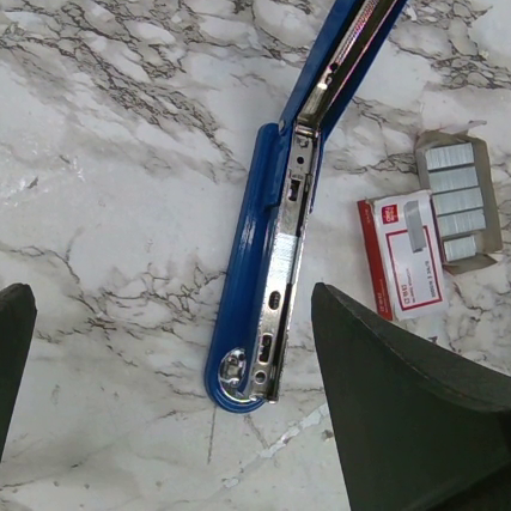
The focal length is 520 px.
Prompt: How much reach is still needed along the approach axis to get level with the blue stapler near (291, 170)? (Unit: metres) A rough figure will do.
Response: The forward distance from the fingertips along the approach axis to the blue stapler near (291, 170) is 0.11 m.

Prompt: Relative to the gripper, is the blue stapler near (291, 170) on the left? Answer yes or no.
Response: no

